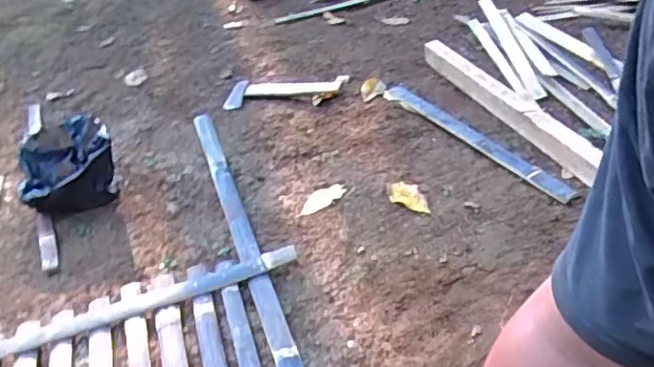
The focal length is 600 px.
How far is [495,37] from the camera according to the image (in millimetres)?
1310

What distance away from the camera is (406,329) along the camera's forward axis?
76.9cm

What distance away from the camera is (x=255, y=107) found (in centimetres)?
131.5

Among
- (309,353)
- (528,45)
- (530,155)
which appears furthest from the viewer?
(528,45)

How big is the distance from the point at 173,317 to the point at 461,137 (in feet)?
1.914

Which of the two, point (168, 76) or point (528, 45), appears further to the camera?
point (168, 76)

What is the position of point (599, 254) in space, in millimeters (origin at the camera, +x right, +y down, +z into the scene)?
(140, 37, 305)

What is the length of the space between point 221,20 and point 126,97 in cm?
46.3

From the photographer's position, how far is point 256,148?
1180 mm

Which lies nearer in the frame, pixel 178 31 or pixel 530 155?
pixel 530 155

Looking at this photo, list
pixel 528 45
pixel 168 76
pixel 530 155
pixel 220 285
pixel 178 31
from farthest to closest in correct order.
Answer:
pixel 178 31 > pixel 168 76 > pixel 528 45 > pixel 530 155 > pixel 220 285

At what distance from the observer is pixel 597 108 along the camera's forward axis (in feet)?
3.498

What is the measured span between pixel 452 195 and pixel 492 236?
0.385ft

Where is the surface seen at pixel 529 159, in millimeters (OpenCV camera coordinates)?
(341, -41, 998)

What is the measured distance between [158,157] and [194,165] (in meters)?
0.103

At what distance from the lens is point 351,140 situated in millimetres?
1145

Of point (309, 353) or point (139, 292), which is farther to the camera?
point (139, 292)

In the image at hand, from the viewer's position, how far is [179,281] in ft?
2.924

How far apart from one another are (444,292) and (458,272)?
0.042 meters

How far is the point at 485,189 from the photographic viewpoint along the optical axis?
3.172ft

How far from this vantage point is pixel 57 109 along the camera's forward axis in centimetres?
144.3

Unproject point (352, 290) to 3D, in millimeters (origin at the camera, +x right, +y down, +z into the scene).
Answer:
(36, 149, 837)

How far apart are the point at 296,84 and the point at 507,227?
61.2cm
